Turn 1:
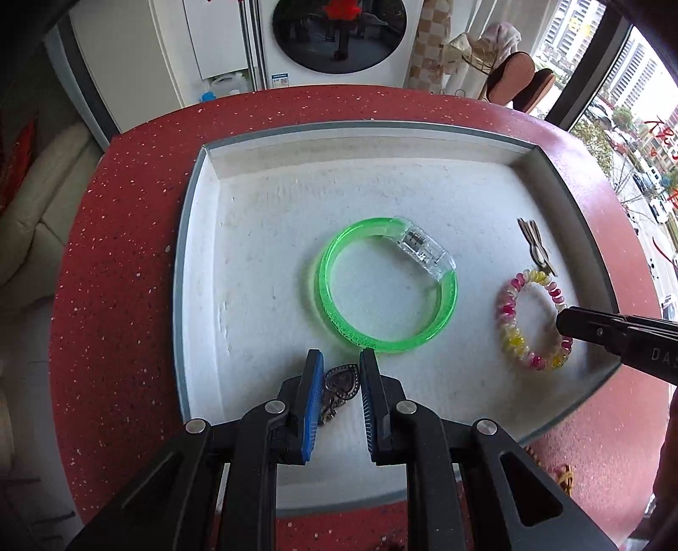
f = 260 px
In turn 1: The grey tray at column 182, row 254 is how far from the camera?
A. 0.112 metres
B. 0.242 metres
A
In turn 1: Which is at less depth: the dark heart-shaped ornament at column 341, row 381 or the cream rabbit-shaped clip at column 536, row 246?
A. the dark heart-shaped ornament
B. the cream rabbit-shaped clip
A
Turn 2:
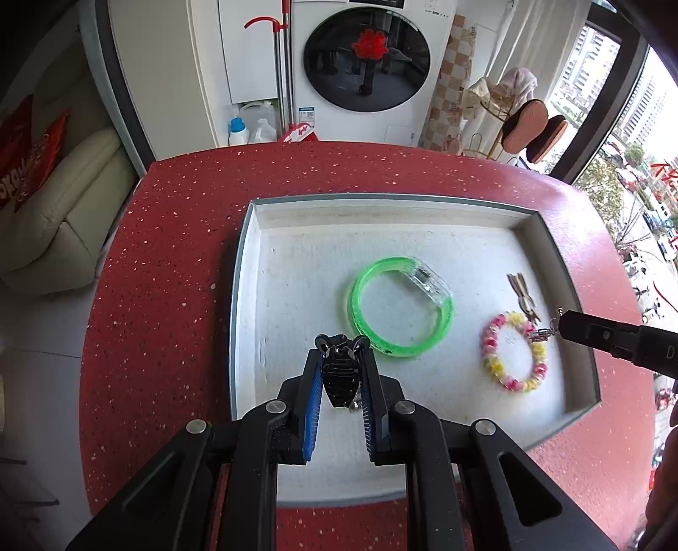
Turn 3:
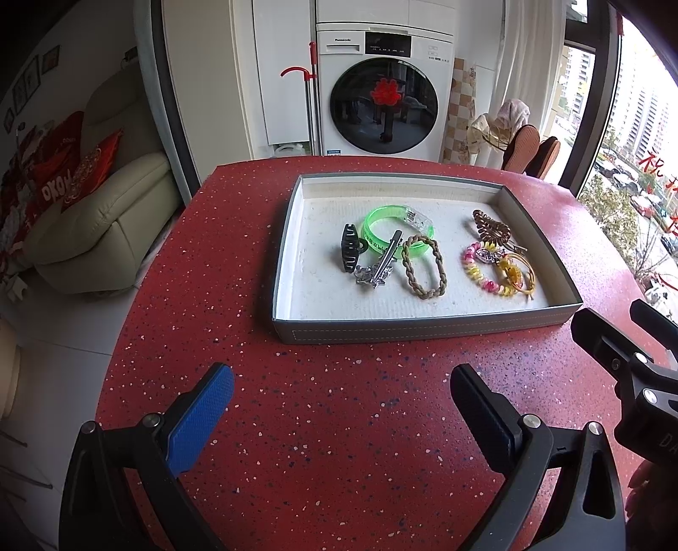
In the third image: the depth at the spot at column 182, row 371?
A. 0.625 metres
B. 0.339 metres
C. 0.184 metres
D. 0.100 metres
C
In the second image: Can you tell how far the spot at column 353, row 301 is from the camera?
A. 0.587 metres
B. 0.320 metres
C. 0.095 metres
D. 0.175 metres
D
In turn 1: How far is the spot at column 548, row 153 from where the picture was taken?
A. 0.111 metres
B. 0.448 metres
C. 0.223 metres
C
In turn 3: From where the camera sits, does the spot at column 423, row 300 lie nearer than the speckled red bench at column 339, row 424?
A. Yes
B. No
B
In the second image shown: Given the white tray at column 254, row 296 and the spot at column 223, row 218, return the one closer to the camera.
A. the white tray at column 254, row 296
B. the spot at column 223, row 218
A
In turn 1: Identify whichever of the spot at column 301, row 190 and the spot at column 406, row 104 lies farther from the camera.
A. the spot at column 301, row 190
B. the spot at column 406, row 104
B
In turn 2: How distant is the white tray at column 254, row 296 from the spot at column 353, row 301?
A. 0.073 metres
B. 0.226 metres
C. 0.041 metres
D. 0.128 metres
A
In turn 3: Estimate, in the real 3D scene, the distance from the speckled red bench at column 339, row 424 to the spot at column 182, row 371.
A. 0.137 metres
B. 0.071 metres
A
